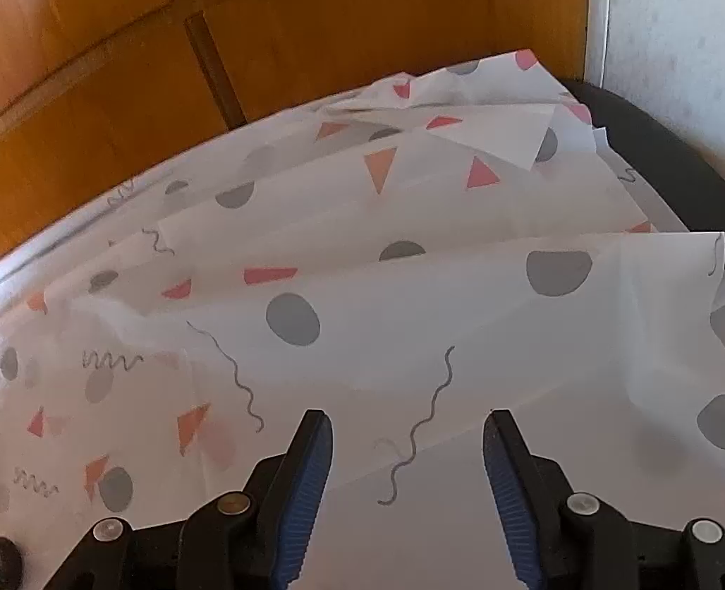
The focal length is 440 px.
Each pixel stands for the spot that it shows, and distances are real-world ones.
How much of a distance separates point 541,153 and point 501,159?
3.4cm

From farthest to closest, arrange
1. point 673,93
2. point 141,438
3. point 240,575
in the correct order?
point 673,93
point 141,438
point 240,575

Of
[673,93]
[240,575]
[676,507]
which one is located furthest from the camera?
[673,93]

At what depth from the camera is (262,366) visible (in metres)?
0.237

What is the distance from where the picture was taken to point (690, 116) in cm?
28.3

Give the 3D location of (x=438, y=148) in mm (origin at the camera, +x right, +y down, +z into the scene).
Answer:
(51, -101, 283)

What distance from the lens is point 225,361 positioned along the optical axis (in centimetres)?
24.8

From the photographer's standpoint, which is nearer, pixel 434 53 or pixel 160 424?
pixel 160 424

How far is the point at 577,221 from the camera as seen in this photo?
25.3 centimetres

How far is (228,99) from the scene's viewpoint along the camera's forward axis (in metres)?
0.351

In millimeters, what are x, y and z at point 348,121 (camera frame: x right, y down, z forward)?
(-13, -143, 339)

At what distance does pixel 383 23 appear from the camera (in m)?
0.331

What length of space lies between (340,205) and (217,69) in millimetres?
180

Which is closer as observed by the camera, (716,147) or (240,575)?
(240,575)

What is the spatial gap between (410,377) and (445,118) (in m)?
0.192

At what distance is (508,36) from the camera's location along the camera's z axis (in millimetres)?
360

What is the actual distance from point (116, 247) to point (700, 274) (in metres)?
0.379

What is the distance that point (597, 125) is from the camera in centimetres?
31.6

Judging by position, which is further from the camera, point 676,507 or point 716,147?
point 716,147

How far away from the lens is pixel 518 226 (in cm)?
25.9

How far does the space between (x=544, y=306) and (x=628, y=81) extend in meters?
0.344

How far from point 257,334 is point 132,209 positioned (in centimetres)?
22.1

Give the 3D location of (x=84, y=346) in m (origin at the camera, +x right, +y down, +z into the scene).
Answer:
(-0.220, 0.039, 0.288)
